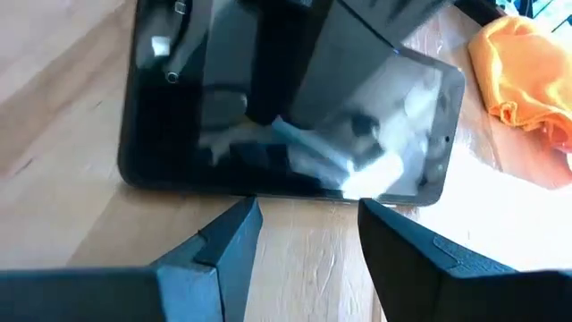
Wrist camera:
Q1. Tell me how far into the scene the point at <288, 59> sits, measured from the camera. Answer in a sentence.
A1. The distance from the camera to the point at <288, 59> is 12 cm.

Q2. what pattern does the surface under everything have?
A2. It has a light brown wood grain pattern.

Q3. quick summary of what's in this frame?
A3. A black glossy touchscreen device lies on a wooden surface in front of two dark gripper fingers, with a crumpled orange cloth at the top right.

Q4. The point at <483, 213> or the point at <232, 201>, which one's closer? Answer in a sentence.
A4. Of the point at <232, 201> and the point at <483, 213>, the shallower in depth is the point at <232, 201>.

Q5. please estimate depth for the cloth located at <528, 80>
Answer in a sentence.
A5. The camera sees the cloth located at <528, 80> at a depth of 27 cm.

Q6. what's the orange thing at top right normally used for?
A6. It looks like a cloth, which is normally used for wiping or cleaning.

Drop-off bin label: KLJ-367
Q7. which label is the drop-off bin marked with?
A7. The drop-off bin is labeled KLJ-367.

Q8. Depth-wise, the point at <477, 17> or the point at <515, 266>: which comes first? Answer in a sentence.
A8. Of the point at <477, 17> and the point at <515, 266>, the camera is closer to the point at <515, 266>.

